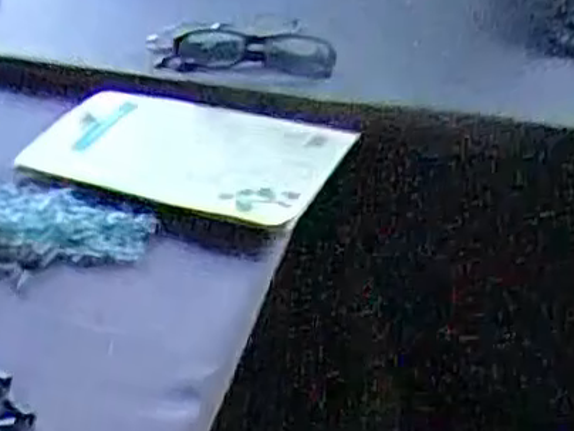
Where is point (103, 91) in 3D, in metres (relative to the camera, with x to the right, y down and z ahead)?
(-0.149, -0.100, 0.680)

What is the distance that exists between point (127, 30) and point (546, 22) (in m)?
0.497

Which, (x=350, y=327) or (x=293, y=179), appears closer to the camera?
(x=293, y=179)

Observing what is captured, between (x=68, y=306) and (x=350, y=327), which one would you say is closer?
(x=68, y=306)

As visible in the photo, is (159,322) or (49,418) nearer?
(49,418)

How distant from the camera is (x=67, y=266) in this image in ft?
1.666

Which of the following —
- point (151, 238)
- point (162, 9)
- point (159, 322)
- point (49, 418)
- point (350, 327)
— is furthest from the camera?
point (162, 9)

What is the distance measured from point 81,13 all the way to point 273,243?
2.053ft

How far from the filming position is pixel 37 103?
701mm

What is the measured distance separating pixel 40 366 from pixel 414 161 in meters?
0.298

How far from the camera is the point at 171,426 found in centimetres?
41.4

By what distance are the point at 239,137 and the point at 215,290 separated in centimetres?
17.4

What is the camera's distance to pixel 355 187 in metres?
0.613

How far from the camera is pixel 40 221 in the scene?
1.748ft

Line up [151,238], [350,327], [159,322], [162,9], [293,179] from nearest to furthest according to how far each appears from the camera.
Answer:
1. [159,322]
2. [151,238]
3. [293,179]
4. [350,327]
5. [162,9]

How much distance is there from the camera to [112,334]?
0.462 meters

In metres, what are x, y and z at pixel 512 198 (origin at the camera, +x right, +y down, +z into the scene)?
(0.155, -0.012, 0.626)

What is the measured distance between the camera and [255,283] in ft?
1.623

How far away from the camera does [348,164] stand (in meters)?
0.625

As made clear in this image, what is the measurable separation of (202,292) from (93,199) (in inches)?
4.37

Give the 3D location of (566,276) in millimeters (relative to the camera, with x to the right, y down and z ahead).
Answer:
(204, 45, 672)

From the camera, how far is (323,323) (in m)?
0.668

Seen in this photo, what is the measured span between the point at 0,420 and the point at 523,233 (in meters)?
0.400
